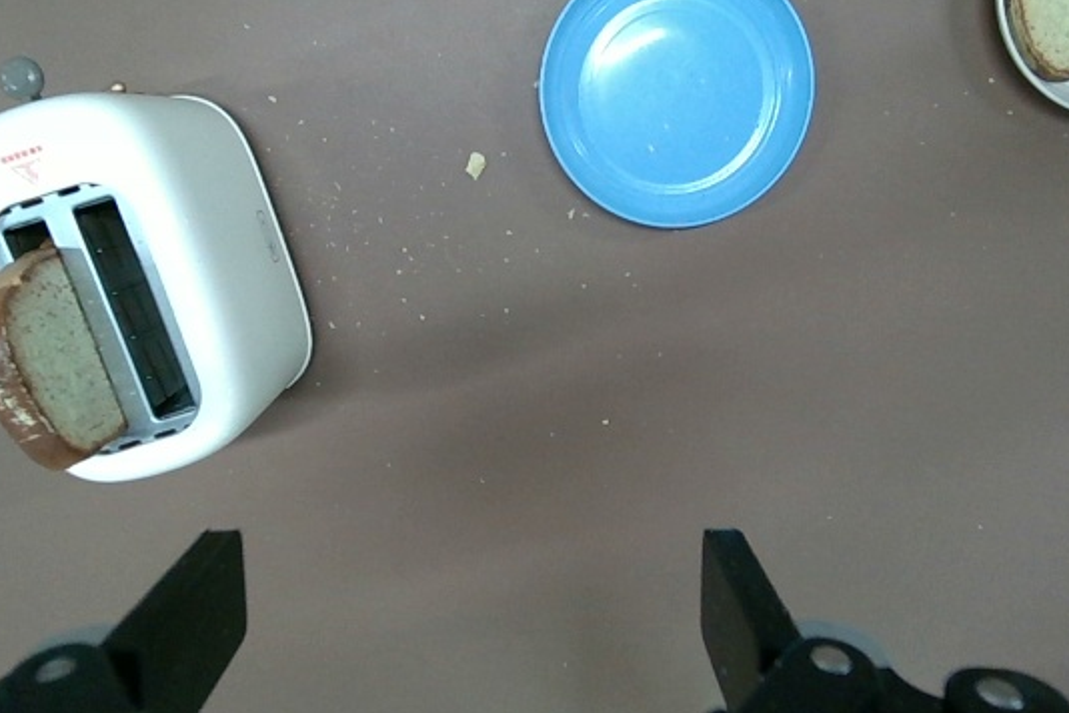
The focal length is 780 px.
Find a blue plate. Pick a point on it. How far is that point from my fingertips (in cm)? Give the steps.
Where the fingertips would meet: pixel (476, 546), depth ≈ 16.4 cm
Blue plate: pixel (675, 69), depth ≈ 56.8 cm
Ahead = object depth - fingertip depth = 56.8 - 16.4 = 40.4 cm
Right of the fingertips ≈ 12.1 cm
Down from the fingertips ≈ -19.7 cm
Total distance = √(ahead² + right² + down²) = √(40.4² + 12.1² + (-19.7)²) = 46.5 cm
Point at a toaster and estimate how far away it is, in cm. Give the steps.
Location: (147, 193)
Opposite edges: (61, 97), (204, 456)
Size in pixels = √((204 - 61)² + (456 - 97)²) = 386 px
Real size ≈ 21.4 cm
Distance from the camera = focal length · real size / size in pixels = 780 · 21.4 / 386 = 43.2 cm
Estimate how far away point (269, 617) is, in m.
0.637
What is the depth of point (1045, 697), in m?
0.092
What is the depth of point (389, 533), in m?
0.628
